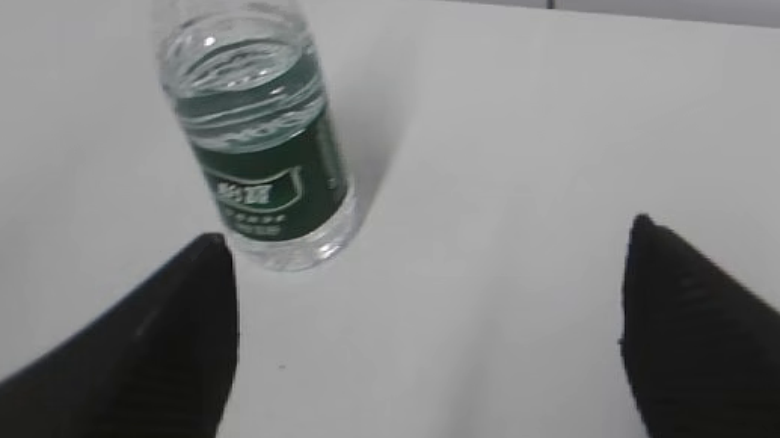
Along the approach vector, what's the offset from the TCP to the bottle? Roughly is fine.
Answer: about 15 cm
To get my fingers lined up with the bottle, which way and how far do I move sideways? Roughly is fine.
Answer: left by 6 cm
